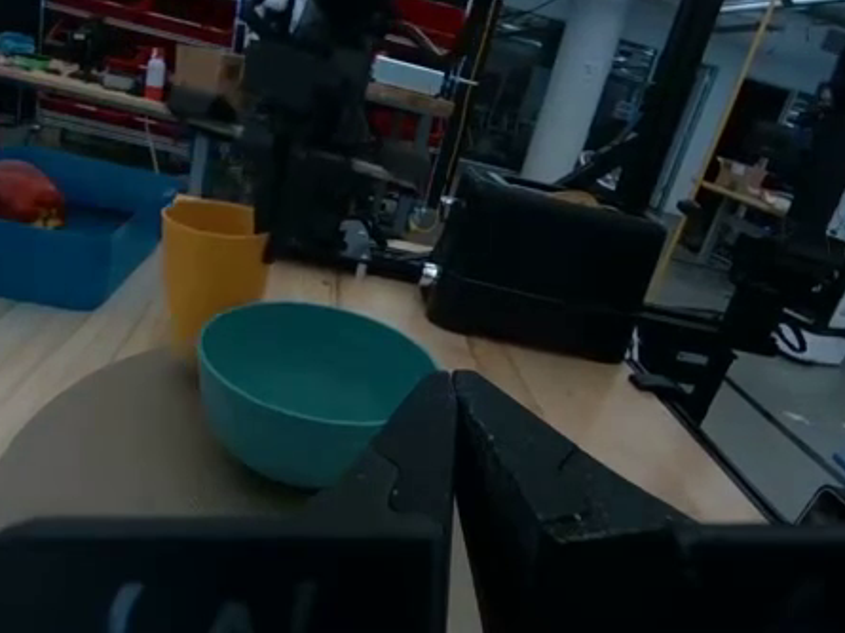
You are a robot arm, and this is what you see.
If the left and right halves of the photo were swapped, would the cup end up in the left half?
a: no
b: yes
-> a
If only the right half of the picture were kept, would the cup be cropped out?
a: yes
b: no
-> a
